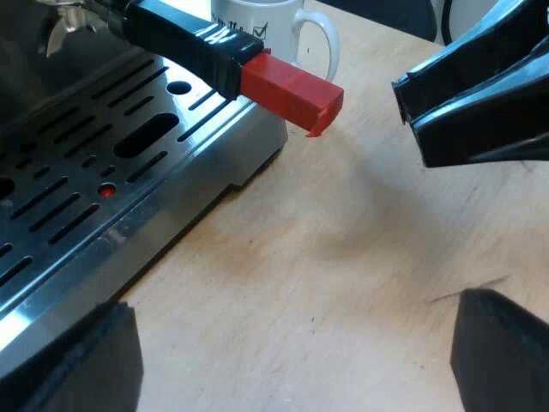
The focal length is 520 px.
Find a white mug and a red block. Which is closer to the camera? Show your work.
White mug: pixel (279, 29), depth ≈ 44.0 cm
Red block: pixel (291, 89), depth ≈ 23.3 cm
Comparison: 23.3 < 44.0
Answer: red block
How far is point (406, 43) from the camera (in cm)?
59.1
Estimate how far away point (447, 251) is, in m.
0.387
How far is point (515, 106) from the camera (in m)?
0.193
